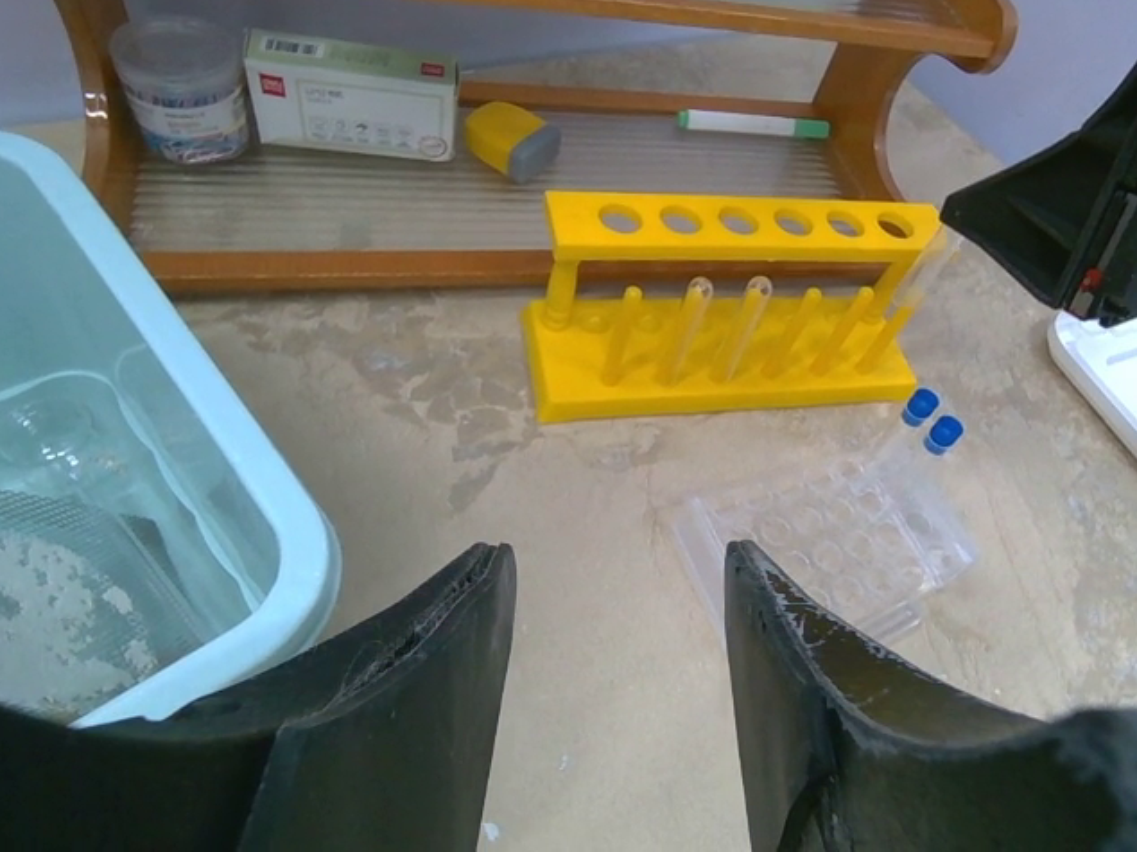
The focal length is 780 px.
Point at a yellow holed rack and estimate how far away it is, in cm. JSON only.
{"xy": [822, 363], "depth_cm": 45.3}
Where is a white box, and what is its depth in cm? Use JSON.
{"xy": [347, 97], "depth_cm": 43.3}
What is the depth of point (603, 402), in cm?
41.1
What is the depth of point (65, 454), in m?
0.31
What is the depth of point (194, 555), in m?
0.30
